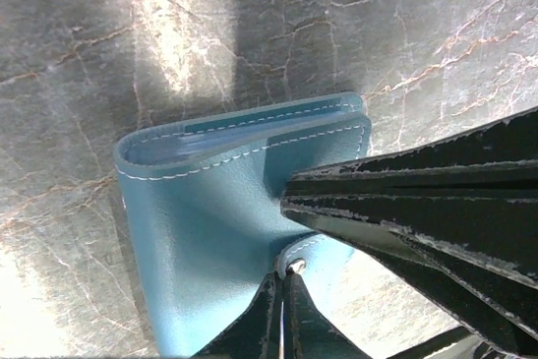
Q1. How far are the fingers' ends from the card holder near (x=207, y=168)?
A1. ~5.7 centimeters.

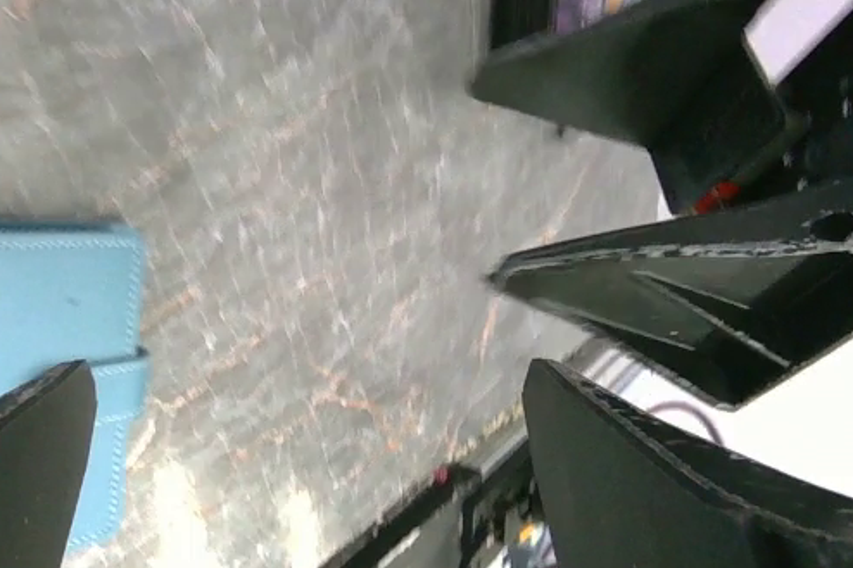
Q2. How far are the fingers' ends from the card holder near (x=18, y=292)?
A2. ~10.4 centimeters.

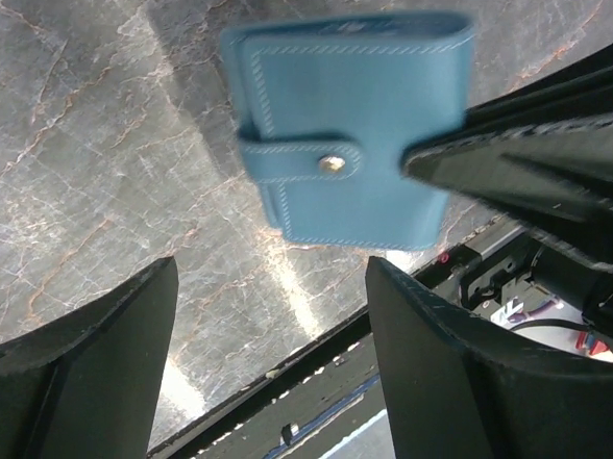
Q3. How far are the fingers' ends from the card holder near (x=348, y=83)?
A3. ~6.6 centimeters.

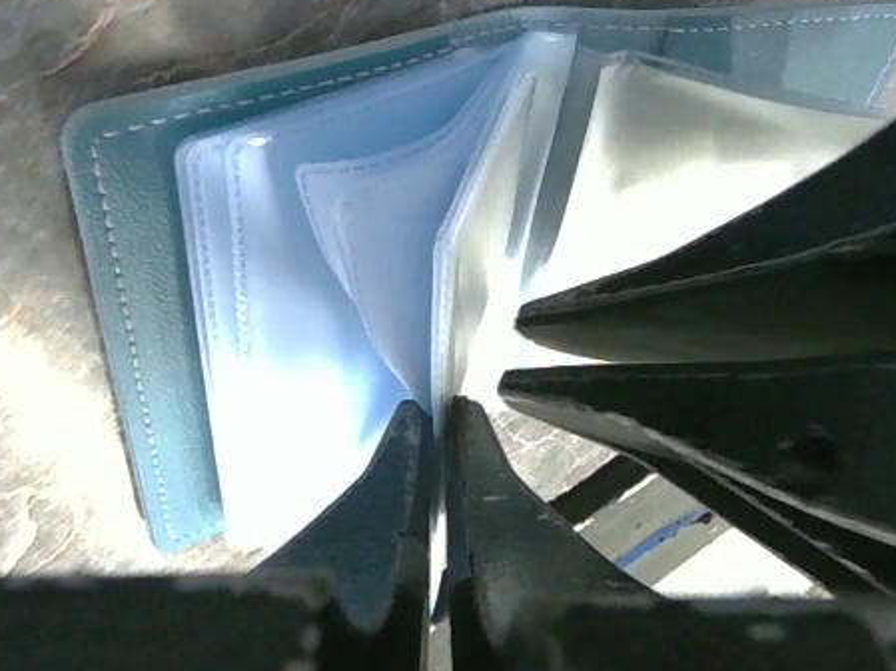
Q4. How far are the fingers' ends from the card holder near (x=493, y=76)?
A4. ~5.8 centimeters.

